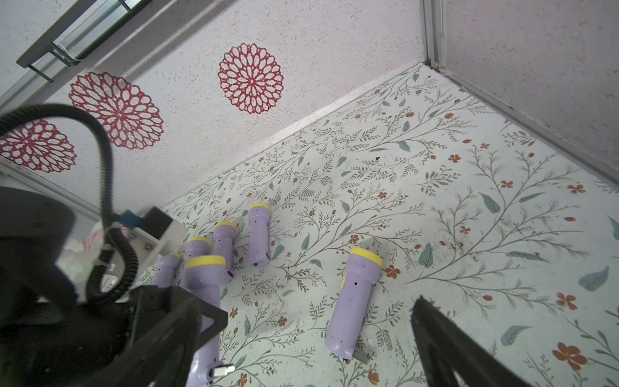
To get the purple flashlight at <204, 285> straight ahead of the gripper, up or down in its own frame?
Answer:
down
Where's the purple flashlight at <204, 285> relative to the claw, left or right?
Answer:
left
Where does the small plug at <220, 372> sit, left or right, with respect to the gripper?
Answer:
left
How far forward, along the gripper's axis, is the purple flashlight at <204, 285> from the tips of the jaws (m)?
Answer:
about 0.119 m
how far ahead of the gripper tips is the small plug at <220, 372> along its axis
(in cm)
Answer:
about 6.8 cm
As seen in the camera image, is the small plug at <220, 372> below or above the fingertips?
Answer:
below
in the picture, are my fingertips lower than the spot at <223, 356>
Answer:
no
